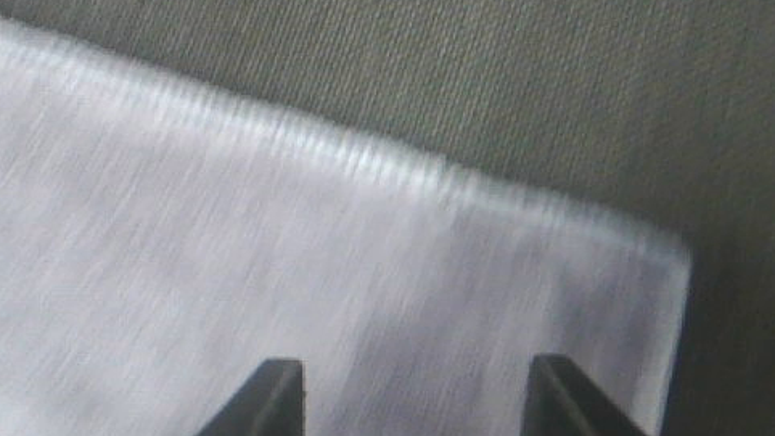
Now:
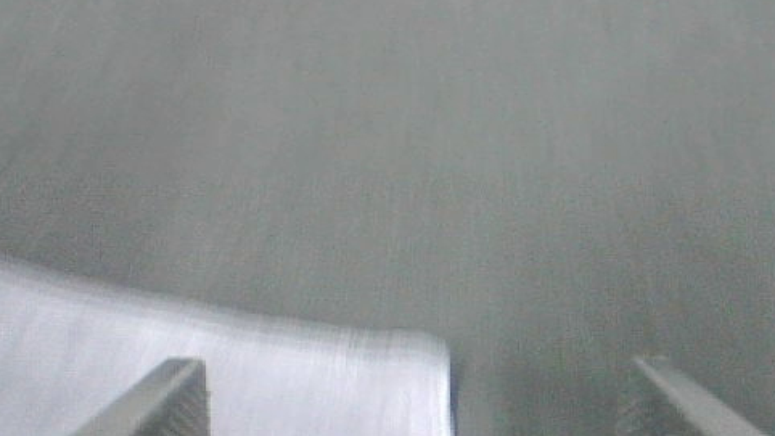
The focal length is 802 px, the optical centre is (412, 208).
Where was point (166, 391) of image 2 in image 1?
on the gripper
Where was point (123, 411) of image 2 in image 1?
on the gripper
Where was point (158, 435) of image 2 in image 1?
on the gripper
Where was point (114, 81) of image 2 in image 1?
out of view
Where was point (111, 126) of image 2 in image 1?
out of view
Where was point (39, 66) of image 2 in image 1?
out of view
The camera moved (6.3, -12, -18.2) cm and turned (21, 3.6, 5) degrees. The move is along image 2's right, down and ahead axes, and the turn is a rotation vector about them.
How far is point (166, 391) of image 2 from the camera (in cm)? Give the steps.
In image 1: it moves with the camera, so can't triangulate
Estimated depth ≈ 10.2 cm
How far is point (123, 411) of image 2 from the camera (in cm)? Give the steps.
In image 1: it moves with the camera, so can't triangulate
Estimated depth ≈ 9.8 cm
